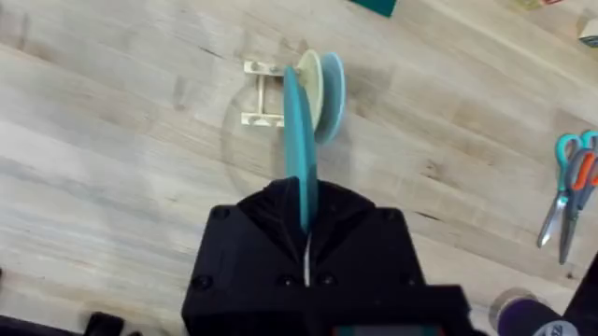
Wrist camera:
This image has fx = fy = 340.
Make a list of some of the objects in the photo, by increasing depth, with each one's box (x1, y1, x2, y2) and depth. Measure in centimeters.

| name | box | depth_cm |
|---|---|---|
| cream plate | [297, 49, 323, 130] | 39.4 |
| light blue plate | [315, 53, 346, 145] | 39.9 |
| scissors | [559, 148, 598, 264] | 55.3 |
| scissors | [537, 131, 598, 247] | 55.5 |

